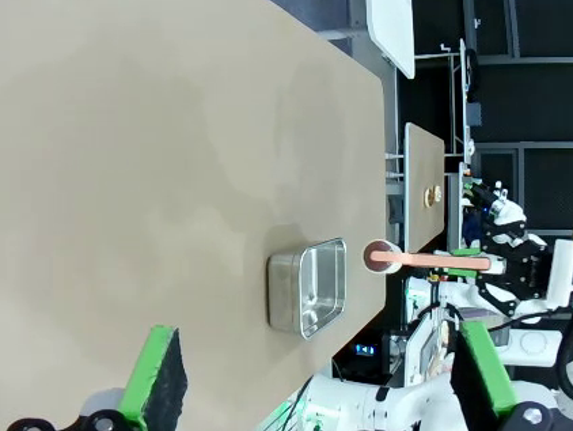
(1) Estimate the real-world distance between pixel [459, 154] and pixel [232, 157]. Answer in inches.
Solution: around 167 inches
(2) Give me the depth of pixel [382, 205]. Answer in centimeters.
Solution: around 120 centimeters
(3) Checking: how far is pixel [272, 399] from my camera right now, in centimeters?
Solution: around 68 centimeters
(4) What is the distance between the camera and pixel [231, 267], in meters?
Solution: around 0.58 meters
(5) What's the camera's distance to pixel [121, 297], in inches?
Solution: around 16 inches
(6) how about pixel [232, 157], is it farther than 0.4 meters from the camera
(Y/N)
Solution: Y
